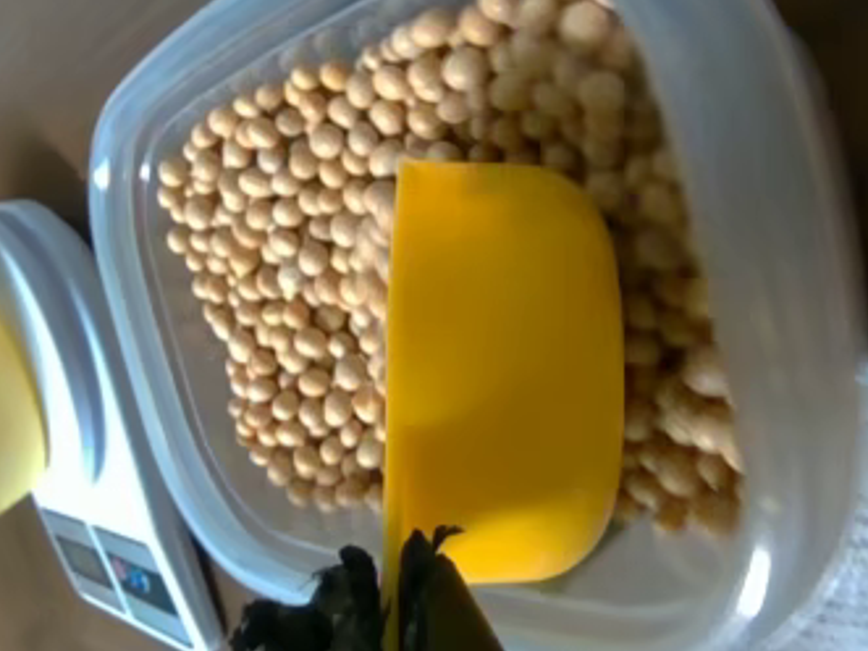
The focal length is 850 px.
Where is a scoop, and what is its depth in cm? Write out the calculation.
Pixel: (504, 329)
Endpoints: (504, 166), (504, 581)
Apparent span = 581 - 166 = 415 px
Physical span ≈ 5.8 cm
Distance = focal length * physical span / apparent span = 850 * 5.8 / 415 = 11.9 cm
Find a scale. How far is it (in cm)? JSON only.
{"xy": [24, 269], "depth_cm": 35.7}
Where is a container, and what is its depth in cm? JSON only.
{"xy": [638, 628], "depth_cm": 11.6}
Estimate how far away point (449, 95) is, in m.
0.142
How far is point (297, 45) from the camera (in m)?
0.155
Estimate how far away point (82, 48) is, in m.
0.341
